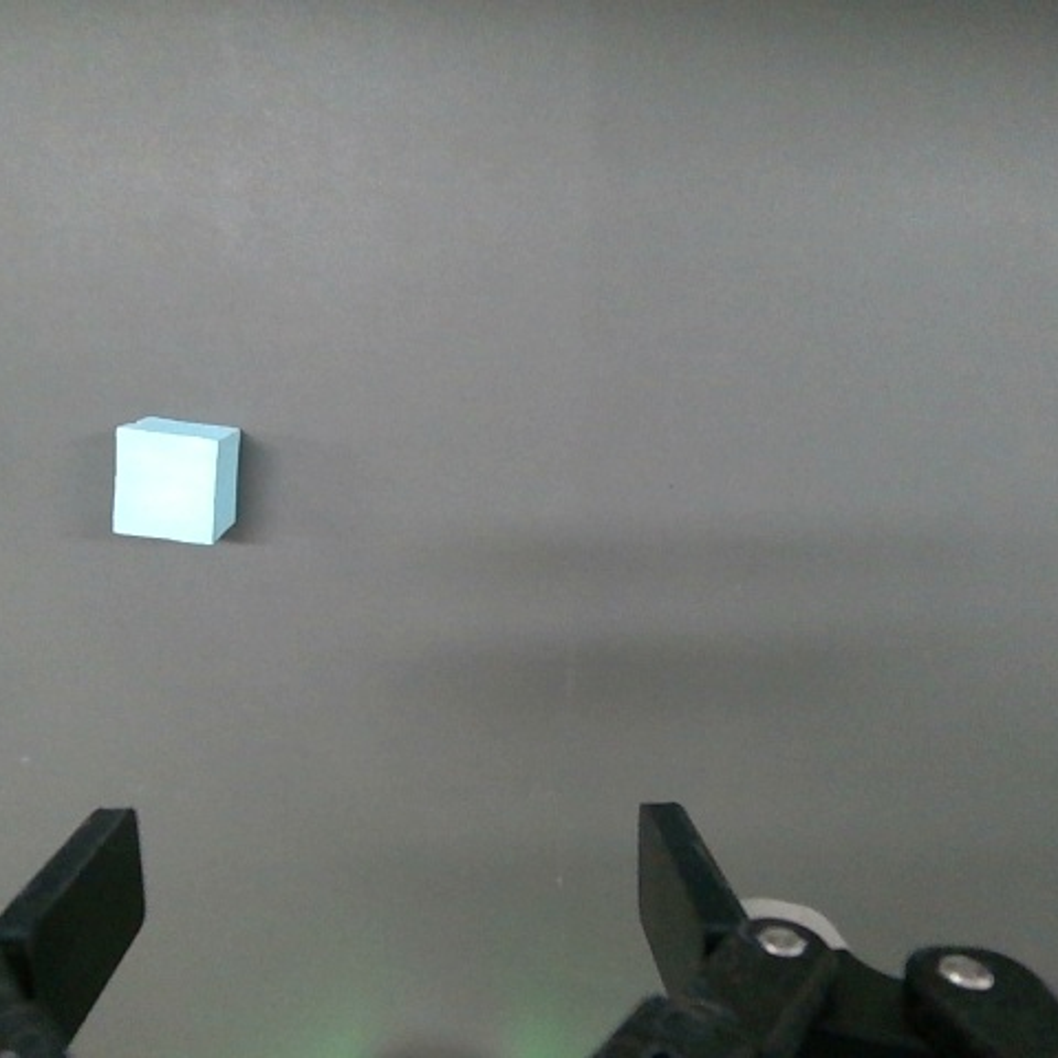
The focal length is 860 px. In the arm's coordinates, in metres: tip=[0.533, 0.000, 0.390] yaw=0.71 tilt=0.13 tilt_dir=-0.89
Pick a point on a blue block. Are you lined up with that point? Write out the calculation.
Blue block: at (179, 468)
Going straight down, the gripper lands at: (433, 503)
Gap right in the image ≈ -0.143 m
Gap up in the image ≈ 0.033 m
Image right, in the arm's axes = (cos(yaw), sin(yaw)) = (cos(0.71), sin(0.71)) = (0.758, 0.652)
Image up, in the arm's axes = (-sin(yaw), cos(yaw)) = (-0.652, 0.758)
Move = gap right * image right + gap up * image up = -0.143 * (0.758, 0.652) + 0.033 * (-0.652, 0.758) = (-0.130, -0.068) m
Goal = tip + move = (0.533, 0.000) + (-0.130, -0.068) = (0.403, -0.068) m
Distance to move = sqrt((-0.130)^2 + (-0.068)^2) = 0.147 m
Lined up (within 0.02 m)? 0.147 >= 0.02, so no
